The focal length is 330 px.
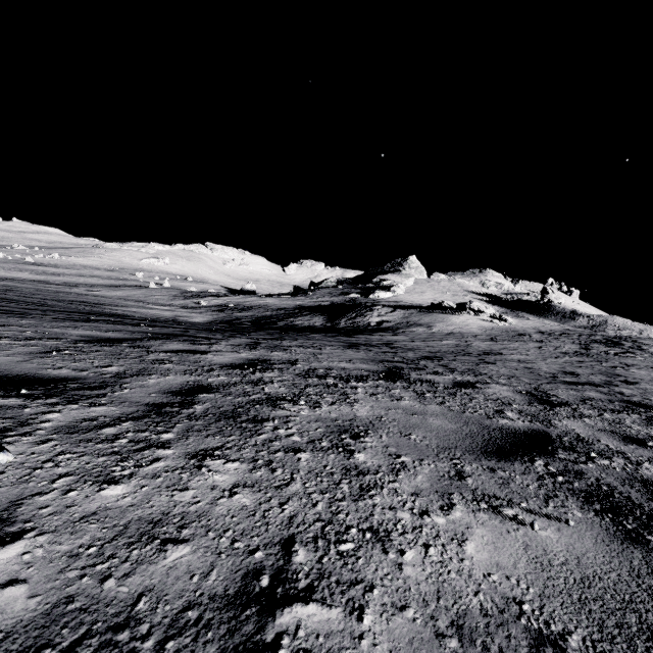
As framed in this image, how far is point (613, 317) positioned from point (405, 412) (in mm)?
60853

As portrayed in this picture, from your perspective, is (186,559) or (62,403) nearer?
(186,559)

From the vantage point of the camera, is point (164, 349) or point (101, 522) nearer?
point (101, 522)

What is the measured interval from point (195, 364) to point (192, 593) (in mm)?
3162

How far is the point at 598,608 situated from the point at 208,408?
2237 millimetres

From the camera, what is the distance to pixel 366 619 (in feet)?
3.02

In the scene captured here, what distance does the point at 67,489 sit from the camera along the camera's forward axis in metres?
1.30

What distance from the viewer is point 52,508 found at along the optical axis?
3.87ft

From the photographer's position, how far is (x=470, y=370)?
695 centimetres

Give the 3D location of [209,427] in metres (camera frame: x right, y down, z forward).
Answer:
(-0.74, 0.64, 2.08)

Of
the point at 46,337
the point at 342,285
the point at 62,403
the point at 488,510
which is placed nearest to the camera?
the point at 488,510

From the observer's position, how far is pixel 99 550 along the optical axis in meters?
1.03

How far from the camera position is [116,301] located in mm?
30984

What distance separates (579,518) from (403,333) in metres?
20.7

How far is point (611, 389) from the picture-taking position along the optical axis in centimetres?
694

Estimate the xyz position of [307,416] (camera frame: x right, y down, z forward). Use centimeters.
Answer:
(-15, 70, 253)

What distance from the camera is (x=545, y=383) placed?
21.4 ft

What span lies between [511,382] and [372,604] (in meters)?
6.04

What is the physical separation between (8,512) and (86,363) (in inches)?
96.6

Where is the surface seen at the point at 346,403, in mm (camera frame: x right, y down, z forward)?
(187, 723, 3062)

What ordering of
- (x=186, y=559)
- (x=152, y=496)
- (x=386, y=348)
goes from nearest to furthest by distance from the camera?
1. (x=186, y=559)
2. (x=152, y=496)
3. (x=386, y=348)

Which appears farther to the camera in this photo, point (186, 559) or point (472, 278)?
point (472, 278)

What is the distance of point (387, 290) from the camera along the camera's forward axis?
2258 inches
